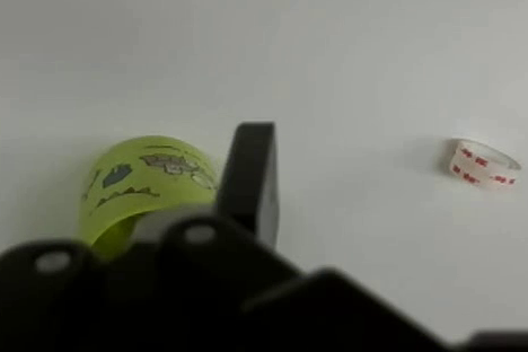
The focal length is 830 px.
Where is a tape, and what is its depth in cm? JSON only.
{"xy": [485, 163], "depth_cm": 54.0}
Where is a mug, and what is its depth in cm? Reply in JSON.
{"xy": [143, 175], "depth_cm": 44.6}
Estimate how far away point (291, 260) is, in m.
0.549
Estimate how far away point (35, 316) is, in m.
0.098
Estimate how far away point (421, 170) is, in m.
0.554
